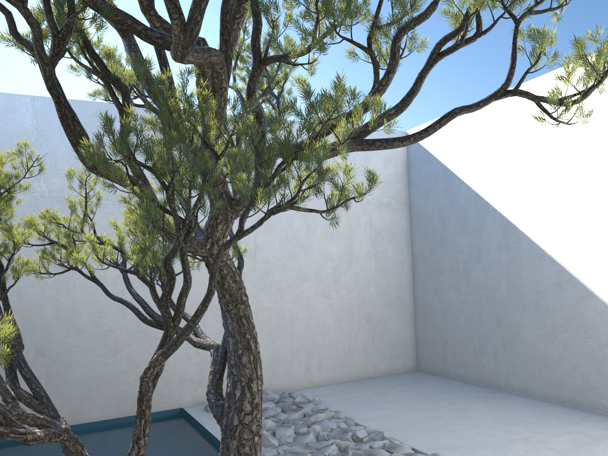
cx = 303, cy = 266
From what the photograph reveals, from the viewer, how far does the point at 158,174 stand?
53.2 inches

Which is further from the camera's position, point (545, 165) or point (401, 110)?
point (545, 165)

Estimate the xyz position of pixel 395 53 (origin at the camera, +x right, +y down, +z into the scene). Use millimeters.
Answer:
(229, -534, 1318)

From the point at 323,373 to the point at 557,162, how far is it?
296cm

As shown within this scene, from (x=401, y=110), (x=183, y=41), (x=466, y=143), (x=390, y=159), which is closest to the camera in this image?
(x=183, y=41)

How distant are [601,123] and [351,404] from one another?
302 cm

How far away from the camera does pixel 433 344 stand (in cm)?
575

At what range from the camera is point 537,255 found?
14.8 feet

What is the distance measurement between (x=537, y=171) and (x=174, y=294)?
3.37 meters

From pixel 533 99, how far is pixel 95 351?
160 inches

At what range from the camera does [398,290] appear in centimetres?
594

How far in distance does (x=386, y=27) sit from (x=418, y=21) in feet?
0.36

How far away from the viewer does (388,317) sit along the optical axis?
5.87 m

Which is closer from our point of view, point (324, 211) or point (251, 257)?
point (324, 211)

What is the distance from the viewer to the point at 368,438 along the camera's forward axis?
3.69 metres

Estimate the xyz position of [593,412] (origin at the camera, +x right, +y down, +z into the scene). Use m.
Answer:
(2.25, 1.14, 4.08)

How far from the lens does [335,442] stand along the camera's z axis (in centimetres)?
356

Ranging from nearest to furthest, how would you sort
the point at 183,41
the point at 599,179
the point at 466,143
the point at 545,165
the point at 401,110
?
the point at 183,41, the point at 401,110, the point at 599,179, the point at 545,165, the point at 466,143

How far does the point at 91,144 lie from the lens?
1.34 metres

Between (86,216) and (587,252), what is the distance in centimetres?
364

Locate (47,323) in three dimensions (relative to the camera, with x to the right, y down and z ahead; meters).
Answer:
(-2.12, 0.47, 4.34)

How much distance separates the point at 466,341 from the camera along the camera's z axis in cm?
530
